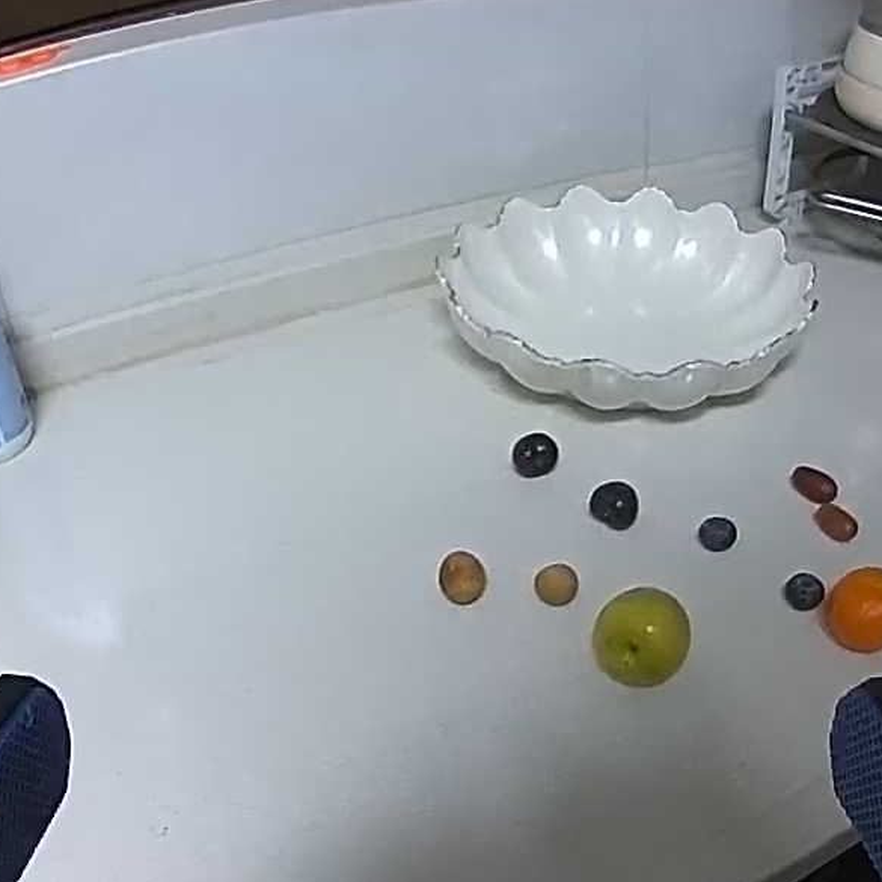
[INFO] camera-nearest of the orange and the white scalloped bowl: The orange.
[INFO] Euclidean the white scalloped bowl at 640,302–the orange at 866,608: 36 cm.
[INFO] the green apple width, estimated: 5 cm.
